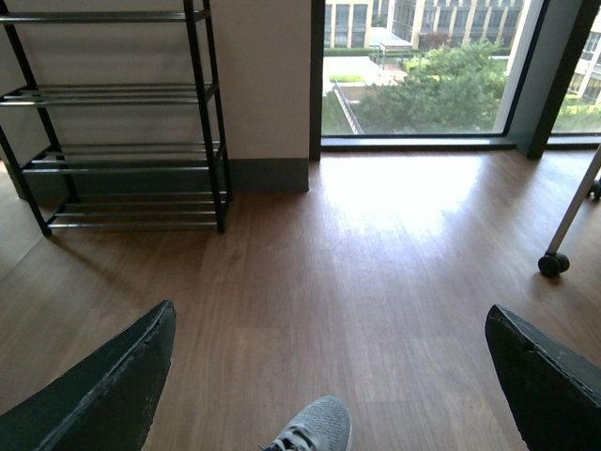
the white leg at pixel (572,215) distance from viewpoint ... 81.8 centimeters
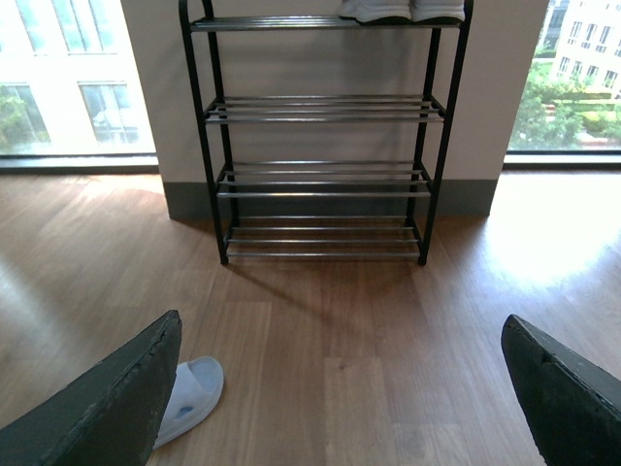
the rack at pixel (325,108) distance from viewpoint ... 95.2 centimeters
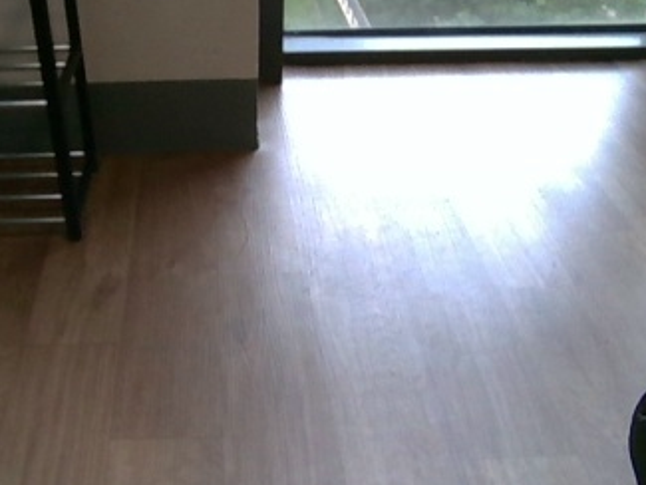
the point at (505,136) distance from viewpoint ... 132.9 centimeters
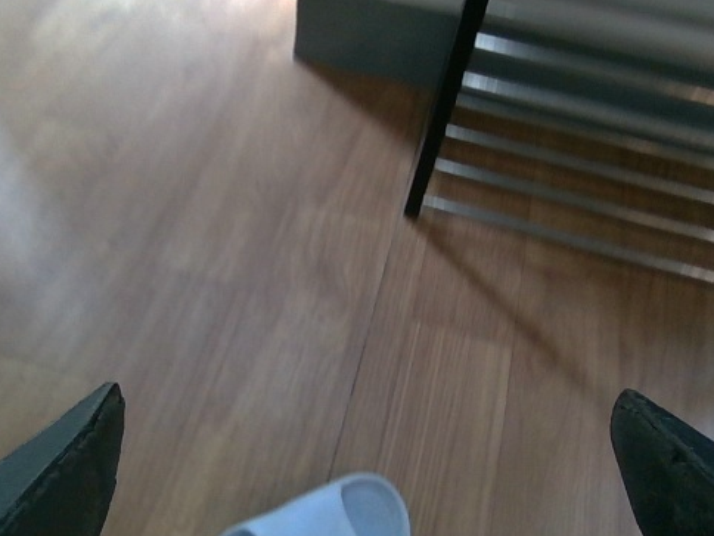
the point at (90,242) distance from viewpoint ... 60.2 centimeters
